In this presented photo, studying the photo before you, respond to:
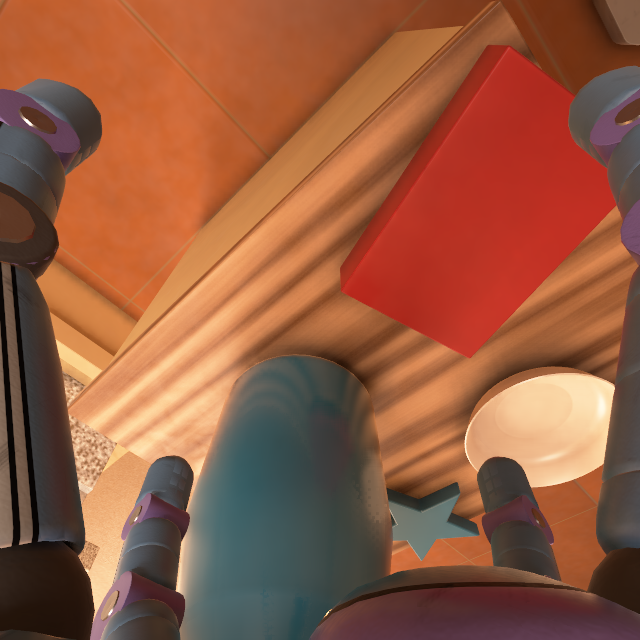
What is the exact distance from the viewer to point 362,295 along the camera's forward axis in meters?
0.41

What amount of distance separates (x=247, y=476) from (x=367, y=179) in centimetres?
27.0

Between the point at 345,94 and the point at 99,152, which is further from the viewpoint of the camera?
the point at 99,152

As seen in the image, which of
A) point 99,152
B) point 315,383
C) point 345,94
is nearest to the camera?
point 315,383

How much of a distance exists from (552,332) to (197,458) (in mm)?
466

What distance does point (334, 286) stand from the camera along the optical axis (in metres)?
0.46

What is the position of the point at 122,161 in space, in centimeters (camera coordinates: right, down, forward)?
(-44.7, -35.9, 101.1)

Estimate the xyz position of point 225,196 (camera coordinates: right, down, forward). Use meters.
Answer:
(-0.222, -0.290, 1.048)

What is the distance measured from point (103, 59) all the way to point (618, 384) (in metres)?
1.11

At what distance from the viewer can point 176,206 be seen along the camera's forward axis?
1064 mm

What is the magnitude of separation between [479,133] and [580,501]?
1718mm

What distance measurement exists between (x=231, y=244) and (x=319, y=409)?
0.26 metres

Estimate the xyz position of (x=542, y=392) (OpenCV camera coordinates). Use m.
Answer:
(0.258, 0.084, 0.517)

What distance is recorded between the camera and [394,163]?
391 millimetres

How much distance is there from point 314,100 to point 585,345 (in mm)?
727

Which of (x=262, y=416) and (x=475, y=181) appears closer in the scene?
(x=475, y=181)

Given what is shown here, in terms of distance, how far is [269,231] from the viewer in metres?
0.43

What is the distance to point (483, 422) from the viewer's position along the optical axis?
1.764 ft

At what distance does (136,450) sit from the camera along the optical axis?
59.6cm

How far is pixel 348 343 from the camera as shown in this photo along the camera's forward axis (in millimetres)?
495

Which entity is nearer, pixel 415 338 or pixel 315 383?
pixel 315 383

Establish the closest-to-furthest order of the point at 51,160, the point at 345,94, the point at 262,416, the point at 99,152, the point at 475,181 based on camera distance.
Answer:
the point at 51,160 < the point at 475,181 < the point at 262,416 < the point at 345,94 < the point at 99,152

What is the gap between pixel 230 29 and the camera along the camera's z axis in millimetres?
872
